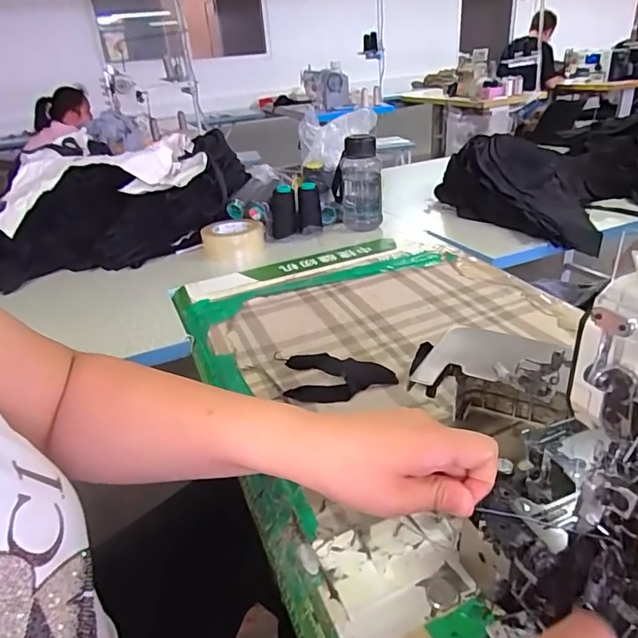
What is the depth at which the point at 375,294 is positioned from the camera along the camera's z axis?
2.675 ft

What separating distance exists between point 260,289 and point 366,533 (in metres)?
0.515

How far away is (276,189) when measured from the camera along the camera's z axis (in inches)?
41.85

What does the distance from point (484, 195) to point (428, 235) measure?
0.159 meters

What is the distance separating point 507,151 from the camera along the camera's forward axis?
1267 mm

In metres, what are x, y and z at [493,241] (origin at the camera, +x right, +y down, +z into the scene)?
(0.357, -0.159, 1.026)

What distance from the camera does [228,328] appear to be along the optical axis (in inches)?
29.23

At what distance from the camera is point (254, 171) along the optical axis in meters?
1.196

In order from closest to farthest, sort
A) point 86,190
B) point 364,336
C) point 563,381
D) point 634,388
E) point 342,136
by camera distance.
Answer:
1. point 634,388
2. point 563,381
3. point 364,336
4. point 86,190
5. point 342,136

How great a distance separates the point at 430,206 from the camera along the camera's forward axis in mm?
1252

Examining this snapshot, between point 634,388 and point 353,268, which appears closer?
point 634,388

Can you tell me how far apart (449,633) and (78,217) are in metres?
0.969

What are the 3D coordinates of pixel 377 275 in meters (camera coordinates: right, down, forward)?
(0.102, -0.075, 0.870)

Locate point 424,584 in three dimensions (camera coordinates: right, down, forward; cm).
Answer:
(7.9, 19.8, 37.4)

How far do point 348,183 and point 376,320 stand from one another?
0.500m

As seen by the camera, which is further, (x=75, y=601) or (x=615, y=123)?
(x=615, y=123)

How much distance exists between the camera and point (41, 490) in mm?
288

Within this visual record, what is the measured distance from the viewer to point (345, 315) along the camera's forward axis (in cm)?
75.5

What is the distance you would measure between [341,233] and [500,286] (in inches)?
17.25

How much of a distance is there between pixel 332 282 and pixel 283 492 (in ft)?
1.517

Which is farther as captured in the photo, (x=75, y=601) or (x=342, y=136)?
(x=342, y=136)

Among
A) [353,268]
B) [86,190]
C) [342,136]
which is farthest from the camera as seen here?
[342,136]

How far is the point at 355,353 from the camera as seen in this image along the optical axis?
0.662 metres
